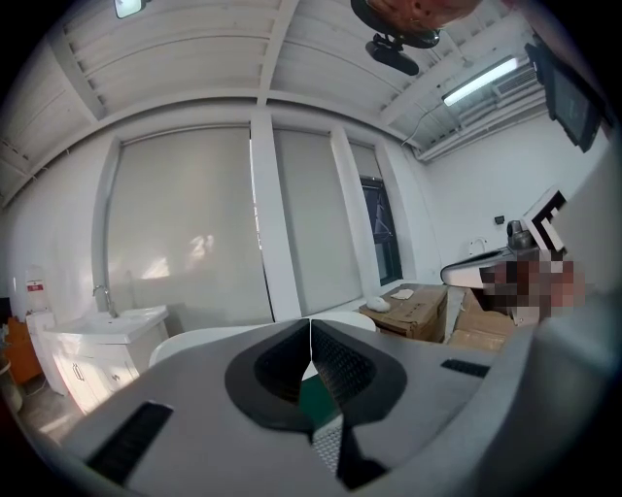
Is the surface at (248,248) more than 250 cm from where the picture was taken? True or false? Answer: false
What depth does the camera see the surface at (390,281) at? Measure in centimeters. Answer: About 199 cm.
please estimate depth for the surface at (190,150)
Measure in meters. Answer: 1.04 m or so.
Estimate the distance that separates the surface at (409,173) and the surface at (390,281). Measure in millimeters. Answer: About 1822 mm.
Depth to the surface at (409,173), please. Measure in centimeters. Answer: The surface at (409,173) sits about 207 cm away.
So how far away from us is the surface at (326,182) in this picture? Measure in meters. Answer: Approximately 1.60 m.
